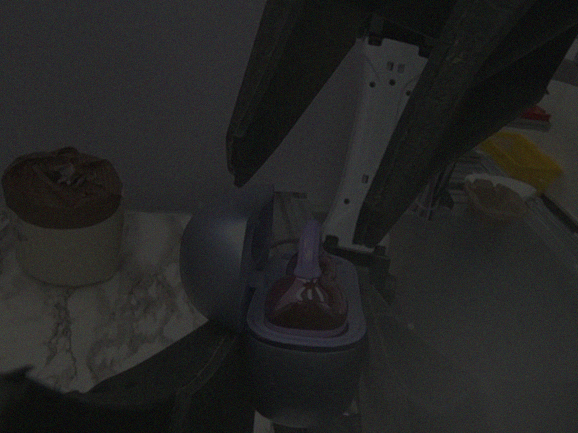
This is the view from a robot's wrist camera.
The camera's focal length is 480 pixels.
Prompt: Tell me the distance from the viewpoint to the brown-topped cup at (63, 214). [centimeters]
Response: 49.1 centimetres

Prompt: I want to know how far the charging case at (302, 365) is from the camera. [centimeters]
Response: 9.8 centimetres

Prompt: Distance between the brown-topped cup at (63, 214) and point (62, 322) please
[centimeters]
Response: 11.6 centimetres

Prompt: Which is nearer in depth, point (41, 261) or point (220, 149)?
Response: Point (41, 261)

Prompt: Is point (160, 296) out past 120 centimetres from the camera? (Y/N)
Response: N

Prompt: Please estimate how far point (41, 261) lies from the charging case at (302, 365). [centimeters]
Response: 50.7 centimetres

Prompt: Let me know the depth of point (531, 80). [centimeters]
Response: 12.8 centimetres

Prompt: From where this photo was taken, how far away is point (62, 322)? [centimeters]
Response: 51.2 centimetres

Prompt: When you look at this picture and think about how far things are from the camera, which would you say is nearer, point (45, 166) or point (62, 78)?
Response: Point (45, 166)

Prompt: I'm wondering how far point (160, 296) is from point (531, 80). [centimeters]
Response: 50.5 centimetres

